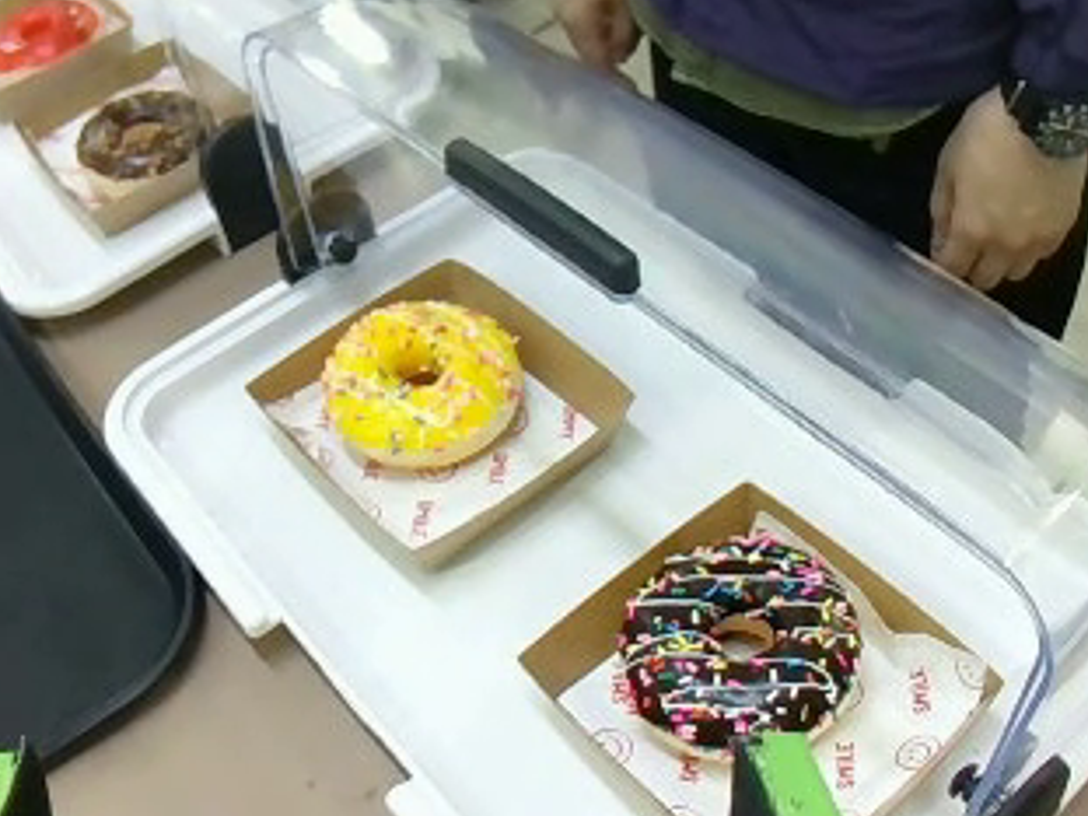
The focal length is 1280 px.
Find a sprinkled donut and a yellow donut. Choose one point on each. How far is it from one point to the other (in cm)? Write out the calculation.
Sprinkled donut: at (736, 642), depth ≈ 45.2 cm
Yellow donut: at (425, 376), depth ≈ 56.5 cm
Gap across the image ≈ 15.1 cm
Depth gap = 56.5 - 45.2 = 11.3 cm
Straight-line distance = sqrt(gap across the image^2 + depth gap^2) = sqrt(15.1^2 + 11.3^2) = 18.9 cm
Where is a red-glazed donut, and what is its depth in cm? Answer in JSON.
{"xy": [43, 29], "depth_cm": 88.6}
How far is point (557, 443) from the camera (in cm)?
55.8
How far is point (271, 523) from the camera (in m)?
0.566
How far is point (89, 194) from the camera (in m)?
0.744
